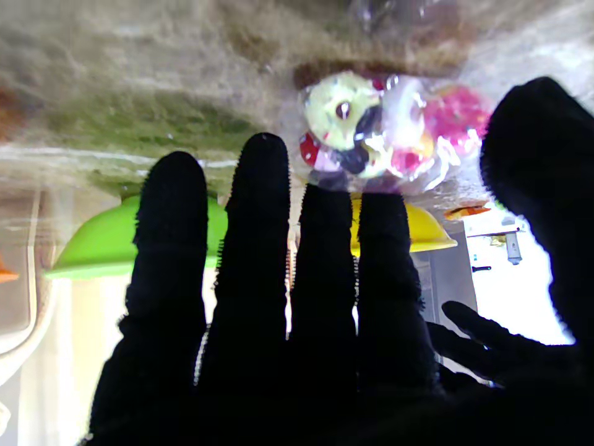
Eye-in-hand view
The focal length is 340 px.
### If you measured straight from the spot at (169, 173) to the spot at (454, 265) with a ruler, what would you get?
A: 77 cm
B: 130 cm
C: 46 cm
D: 28 cm
B: 130 cm

### distance from camera to the spot at (401, 60)?
A: 1 cm
B: 3 cm
C: 5 cm
D: 9 cm
D: 9 cm

### how far away is the spot at (169, 173) from the camera in this shot
A: 3 cm
B: 5 cm
C: 9 cm
C: 9 cm

### How much distance separates the camera from the spot at (158, 98)?
A: 5 cm
B: 10 cm
C: 46 cm
D: 22 cm
B: 10 cm

### Is the camera more than 15 cm away from the spot at (46, 80)?
A: Yes
B: No
B: No

### I want the one farther from the camera, the spot at (203, 38) or the spot at (62, 299).
A: the spot at (62, 299)
B: the spot at (203, 38)
A: the spot at (62, 299)

### Would the spot at (454, 265) be more than 300 cm from the camera in this shot?
A: Yes
B: No
B: No

